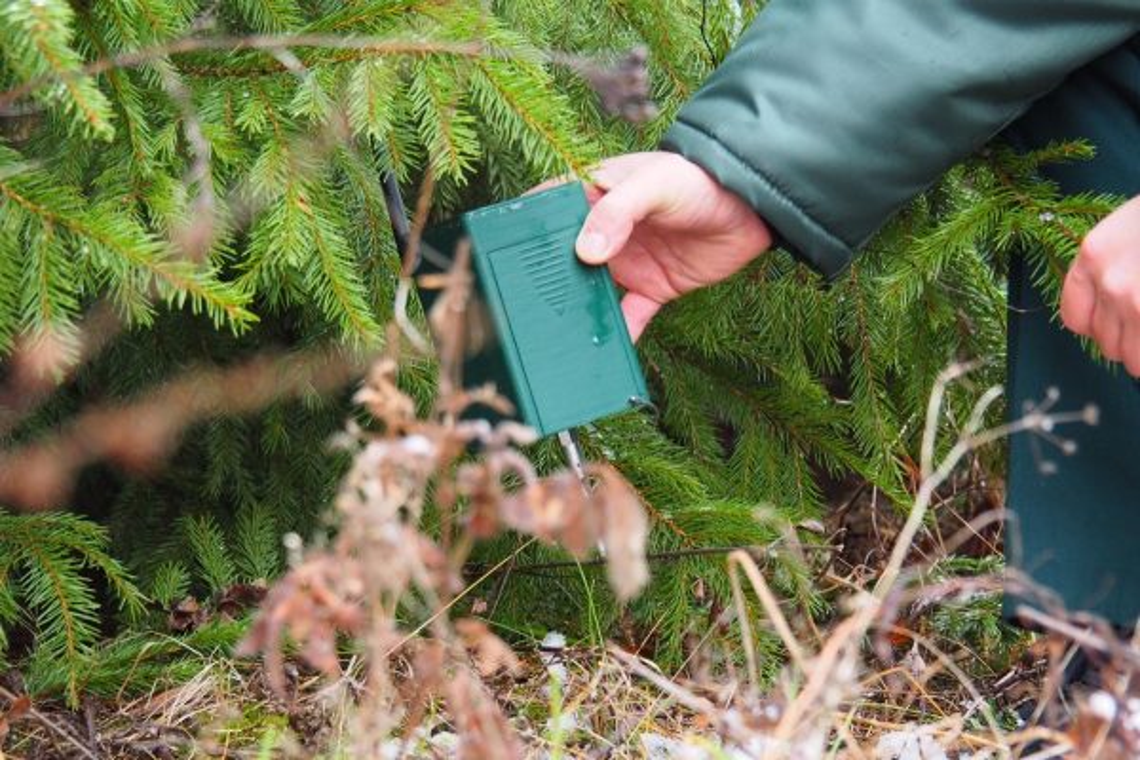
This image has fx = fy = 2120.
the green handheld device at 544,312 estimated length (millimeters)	120
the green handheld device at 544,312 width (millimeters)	84
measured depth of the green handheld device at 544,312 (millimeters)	1079
